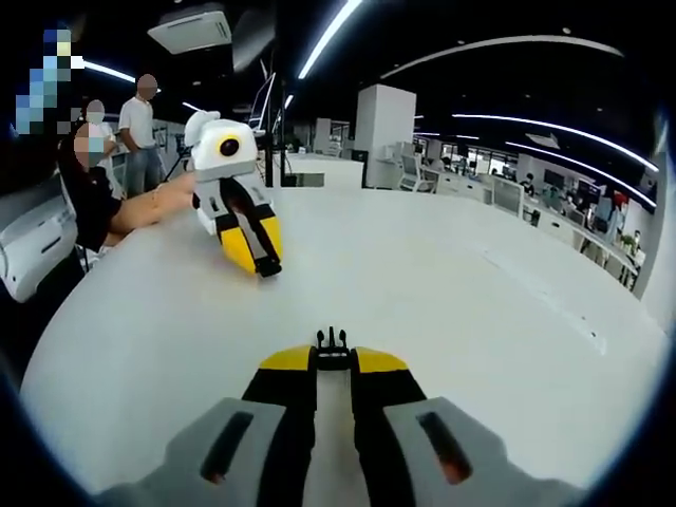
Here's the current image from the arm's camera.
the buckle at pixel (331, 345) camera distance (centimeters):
13
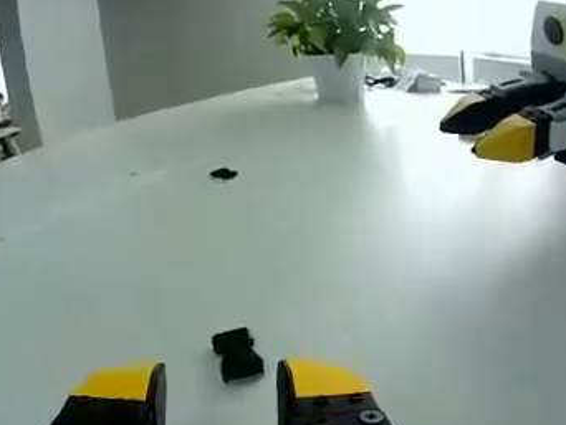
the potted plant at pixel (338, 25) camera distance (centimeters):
77
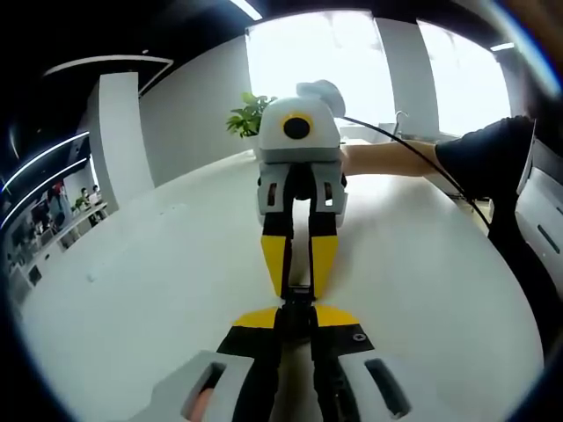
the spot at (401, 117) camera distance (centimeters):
188
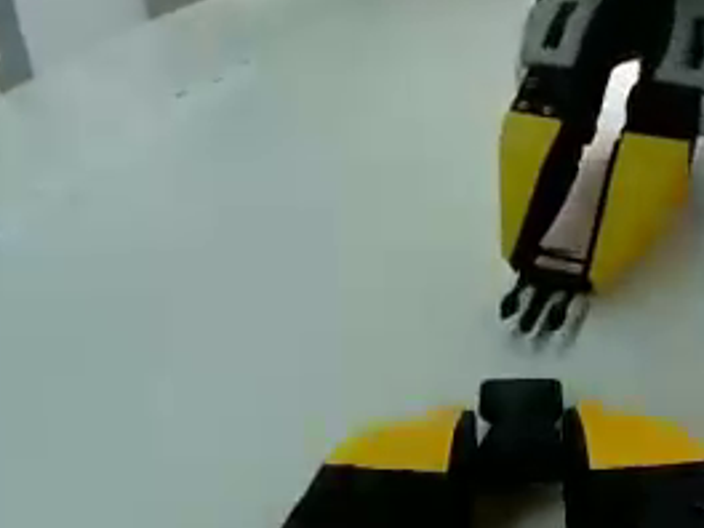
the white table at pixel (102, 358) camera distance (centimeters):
20
